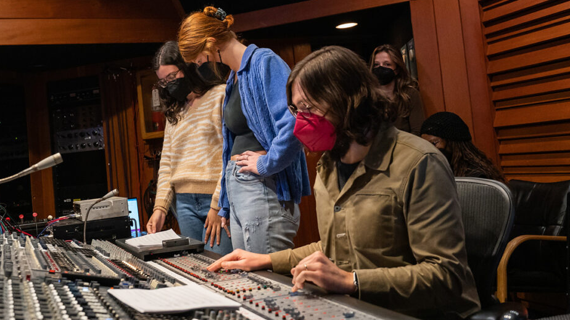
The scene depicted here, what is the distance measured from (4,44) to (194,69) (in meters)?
2.94

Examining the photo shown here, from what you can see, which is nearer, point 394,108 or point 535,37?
point 394,108

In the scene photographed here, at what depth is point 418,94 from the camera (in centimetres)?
419

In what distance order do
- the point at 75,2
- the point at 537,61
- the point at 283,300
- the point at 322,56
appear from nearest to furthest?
the point at 283,300 → the point at 322,56 → the point at 537,61 → the point at 75,2

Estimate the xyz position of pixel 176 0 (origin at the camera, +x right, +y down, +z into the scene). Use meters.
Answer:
(-0.87, -1.28, 5.18)

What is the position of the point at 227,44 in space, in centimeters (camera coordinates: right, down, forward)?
(-25, -50, 277)

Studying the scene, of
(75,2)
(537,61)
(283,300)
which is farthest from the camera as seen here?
(75,2)

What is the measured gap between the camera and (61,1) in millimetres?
5497

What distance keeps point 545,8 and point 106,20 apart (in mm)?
3592

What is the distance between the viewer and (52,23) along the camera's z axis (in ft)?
17.9

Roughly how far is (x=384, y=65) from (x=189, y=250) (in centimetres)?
214

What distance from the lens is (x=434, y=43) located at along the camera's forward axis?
428 cm

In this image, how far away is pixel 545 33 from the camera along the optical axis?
3664 mm

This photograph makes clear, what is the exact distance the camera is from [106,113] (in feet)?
21.1

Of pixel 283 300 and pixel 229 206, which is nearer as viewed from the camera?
pixel 283 300

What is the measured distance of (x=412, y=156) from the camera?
1.70 metres

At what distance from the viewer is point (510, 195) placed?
1.88 metres

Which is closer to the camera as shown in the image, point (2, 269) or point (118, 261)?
point (2, 269)

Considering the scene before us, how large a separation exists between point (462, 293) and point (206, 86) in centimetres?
188

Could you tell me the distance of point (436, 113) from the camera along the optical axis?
13.1 ft

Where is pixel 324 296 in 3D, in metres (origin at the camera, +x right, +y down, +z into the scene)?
(0.09, 0.30, 1.42)

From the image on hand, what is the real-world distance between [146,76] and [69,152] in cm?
115

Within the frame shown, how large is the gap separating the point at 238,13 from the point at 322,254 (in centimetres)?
380
